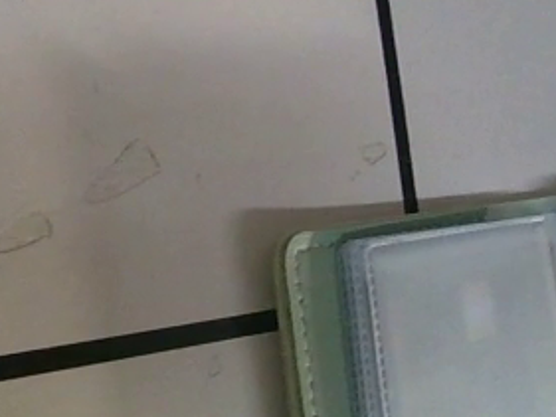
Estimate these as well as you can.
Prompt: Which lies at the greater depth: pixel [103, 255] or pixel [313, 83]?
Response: pixel [313, 83]

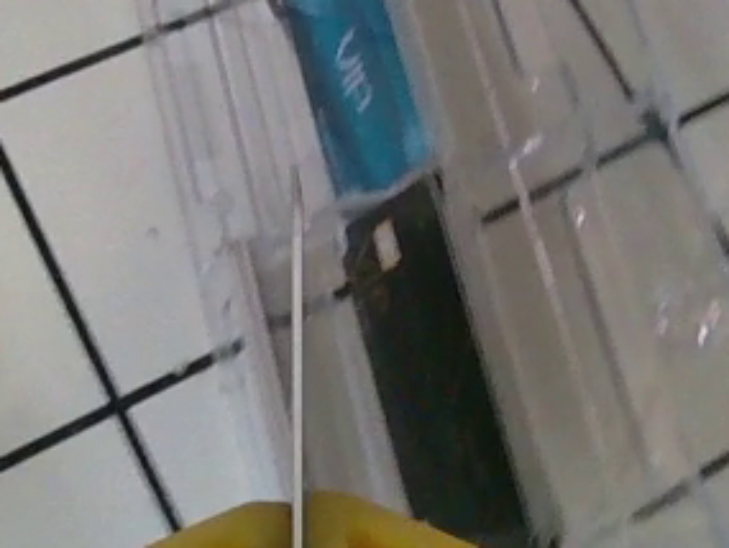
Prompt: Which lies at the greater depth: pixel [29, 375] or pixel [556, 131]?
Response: pixel [556, 131]

